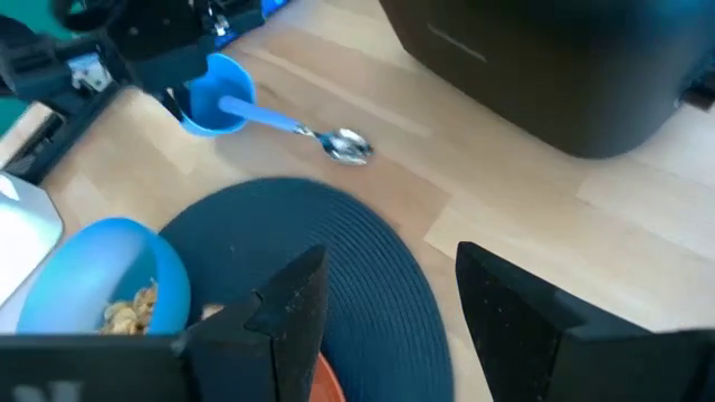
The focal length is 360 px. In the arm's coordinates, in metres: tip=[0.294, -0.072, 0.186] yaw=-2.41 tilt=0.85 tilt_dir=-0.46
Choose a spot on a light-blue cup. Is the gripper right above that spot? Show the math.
Light-blue cup: pixel (227, 79)
Spot straight below the gripper: (470, 319)
Offset right in the image: about -0.200 m
Offset up in the image: about 0.232 m
Image right, in the arm's axes = (cos(yaw), sin(yaw)) = (cos(-2.41), sin(-2.41)) = (-0.744, -0.668)
Image up, in the arm's axes = (-sin(yaw), cos(yaw)) = (0.668, -0.744)
Move = offset right * image right + offset up * image up = -0.200 * (-0.744, -0.668) + 0.232 * (0.668, -0.744) = (0.304, -0.039) m
Goal = tip + move = (0.294, -0.072) + (0.304, -0.039) = (0.598, -0.111) m
Distance to move = sqrt(0.304^2 + (-0.039)^2) = 0.306 m
Lined up (within 0.02 m)? 0.306 >= 0.02, so no
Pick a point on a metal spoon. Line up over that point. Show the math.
Metal spoon: pixel (349, 149)
Spot straight below the gripper: (470, 319)
Offset right in the image: about -0.094 m
Offset up in the image: about 0.162 m
Image right, in the arm's axes = (cos(yaw), sin(yaw)) = (cos(-2.41), sin(-2.41)) = (-0.744, -0.668)
Image up, in the arm's axes = (-sin(yaw), cos(yaw)) = (0.668, -0.744)
Move = offset right * image right + offset up * image up = -0.094 * (-0.744, -0.668) + 0.162 * (0.668, -0.744) = (0.178, -0.058) m
Goal = tip + move = (0.294, -0.072) + (0.178, -0.058) = (0.472, -0.130) m
Distance to move = sqrt(0.178^2 + (-0.058)^2) = 0.187 m
Lined up before moving (within 0.02 m)? 0.187 >= 0.02, so no
